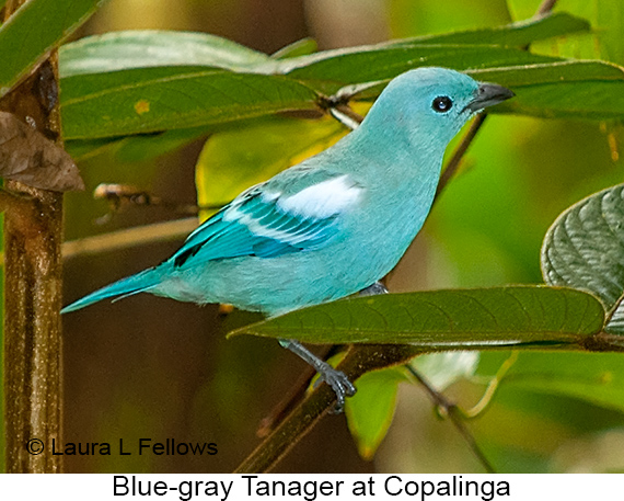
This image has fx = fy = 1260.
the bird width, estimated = 5 centimeters.
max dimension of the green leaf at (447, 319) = 10 centimeters.
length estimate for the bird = 17 centimeters.
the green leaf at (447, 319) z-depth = 34 centimeters.
